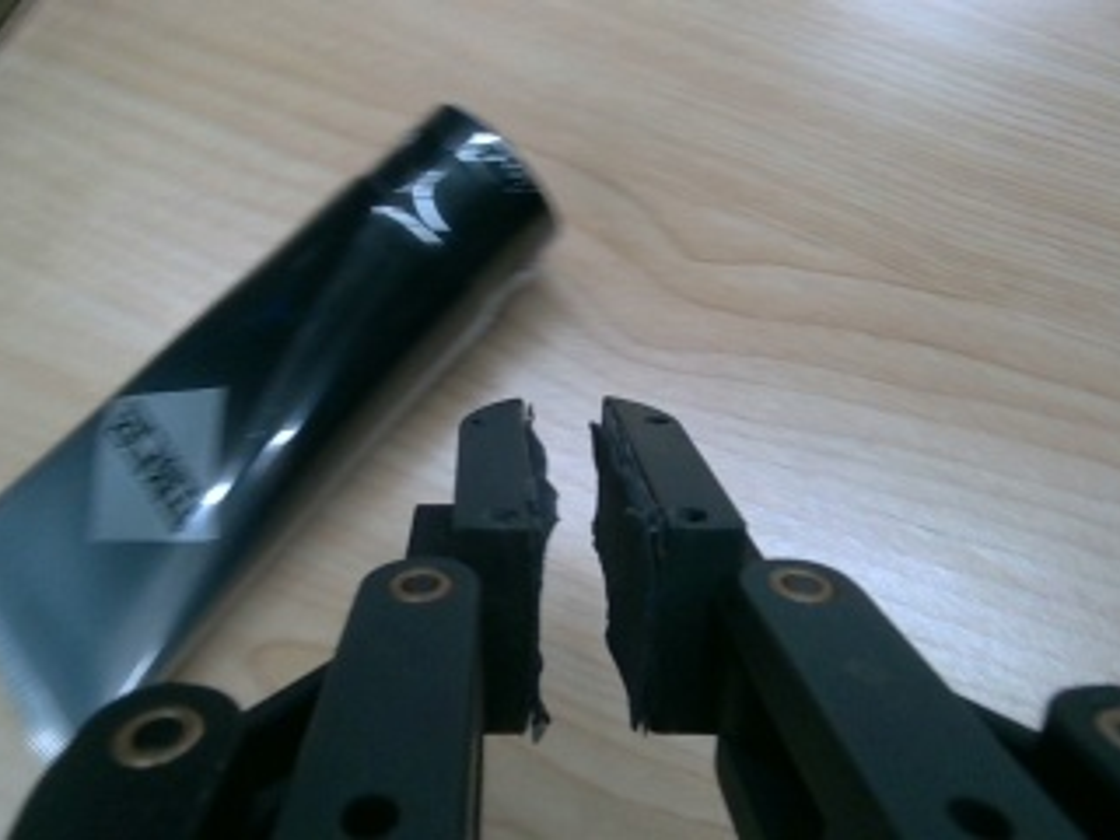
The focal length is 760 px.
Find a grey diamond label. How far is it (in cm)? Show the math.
Position in the image: (159, 446)
Edges: (157, 393), (157, 540)
Size in pixels = 540 - 393 = 147 px
Actual size: about 2.8 cm
Distance from the camera = focal length * actual size / size in pixels = 760 * 2.8 / 147 = 14.5 cm
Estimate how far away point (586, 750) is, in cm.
14.3
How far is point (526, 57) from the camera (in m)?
0.20
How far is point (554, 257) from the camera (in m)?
0.18
